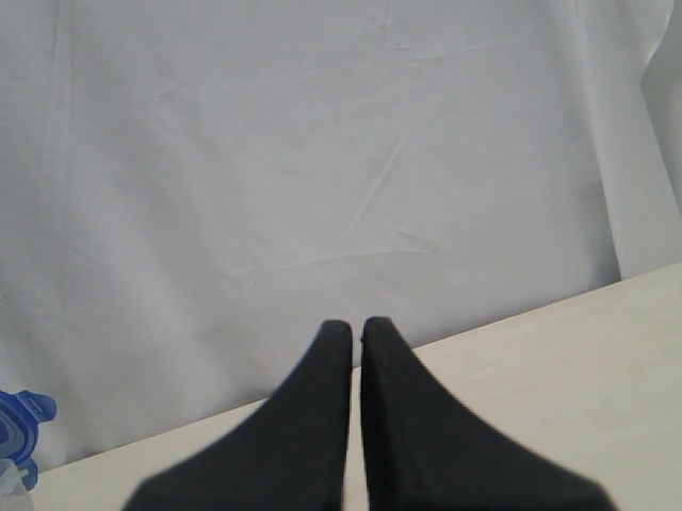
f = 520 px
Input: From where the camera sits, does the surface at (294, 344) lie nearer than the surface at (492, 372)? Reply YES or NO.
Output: NO
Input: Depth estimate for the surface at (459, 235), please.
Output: 73.6 centimetres
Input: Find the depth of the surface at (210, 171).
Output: 72.7 centimetres
